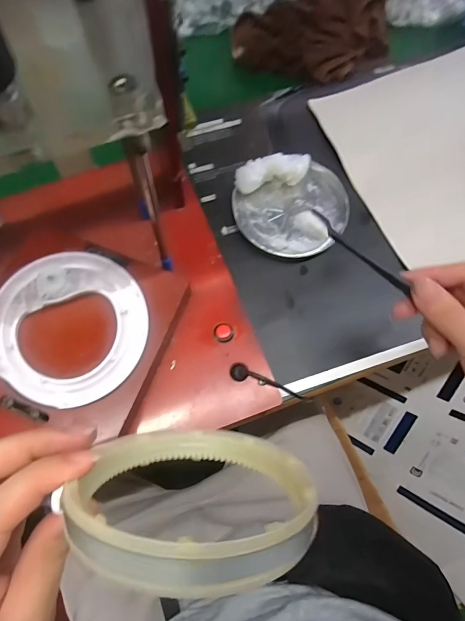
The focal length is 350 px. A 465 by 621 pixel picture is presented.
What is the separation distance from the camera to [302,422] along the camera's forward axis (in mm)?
542

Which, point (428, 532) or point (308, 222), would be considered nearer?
point (308, 222)

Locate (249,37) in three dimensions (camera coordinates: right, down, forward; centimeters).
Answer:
(1.8, -33.8, 49.8)

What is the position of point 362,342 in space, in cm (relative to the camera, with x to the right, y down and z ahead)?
(15.4, 4.2, 42.8)

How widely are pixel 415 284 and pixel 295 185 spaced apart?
0.21 m

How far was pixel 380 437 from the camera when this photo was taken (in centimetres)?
88.5

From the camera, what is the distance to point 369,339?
1.390 feet

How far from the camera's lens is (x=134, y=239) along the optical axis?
1.152ft

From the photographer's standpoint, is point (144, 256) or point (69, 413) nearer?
point (69, 413)

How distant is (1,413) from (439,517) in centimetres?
81.6

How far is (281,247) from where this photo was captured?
0.41 metres

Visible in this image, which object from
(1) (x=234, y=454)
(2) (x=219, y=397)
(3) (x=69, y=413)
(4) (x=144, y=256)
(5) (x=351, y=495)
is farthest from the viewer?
(5) (x=351, y=495)

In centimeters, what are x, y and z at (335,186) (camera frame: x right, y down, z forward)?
(11.8, -13.9, 44.3)

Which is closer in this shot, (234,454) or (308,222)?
(234,454)

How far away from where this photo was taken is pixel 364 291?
0.42 m

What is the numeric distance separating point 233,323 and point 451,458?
2.341ft

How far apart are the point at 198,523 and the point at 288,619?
16.0 cm

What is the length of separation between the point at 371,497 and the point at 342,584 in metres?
0.39

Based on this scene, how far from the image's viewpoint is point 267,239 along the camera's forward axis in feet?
1.37

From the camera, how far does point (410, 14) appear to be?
1.793ft

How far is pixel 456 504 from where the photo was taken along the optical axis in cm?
69.4

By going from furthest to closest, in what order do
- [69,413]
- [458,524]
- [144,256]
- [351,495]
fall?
[458,524] > [351,495] > [144,256] > [69,413]

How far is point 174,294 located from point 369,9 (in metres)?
0.43
